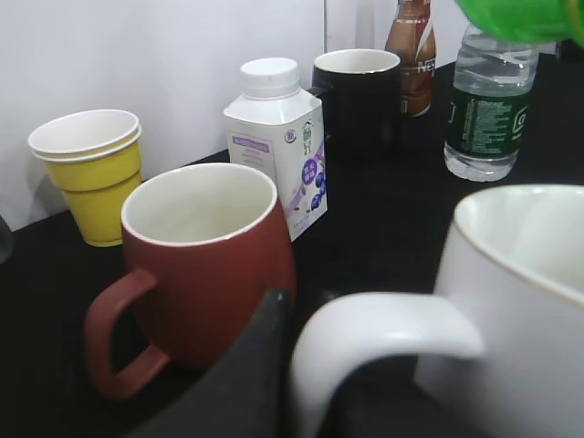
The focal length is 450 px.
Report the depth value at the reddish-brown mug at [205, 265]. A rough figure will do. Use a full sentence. The depth of the reddish-brown mug at [205, 265] is 8 in.
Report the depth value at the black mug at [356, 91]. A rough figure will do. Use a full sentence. The depth of the black mug at [356, 91] is 15 in.
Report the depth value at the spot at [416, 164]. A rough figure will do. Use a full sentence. The depth of the spot at [416, 164] is 16 in.
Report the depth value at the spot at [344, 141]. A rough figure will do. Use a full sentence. The depth of the spot at [344, 141] is 16 in.
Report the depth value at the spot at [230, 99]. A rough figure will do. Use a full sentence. The depth of the spot at [230, 99] is 18 in.
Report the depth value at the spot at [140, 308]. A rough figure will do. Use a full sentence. The depth of the spot at [140, 308] is 9 in.
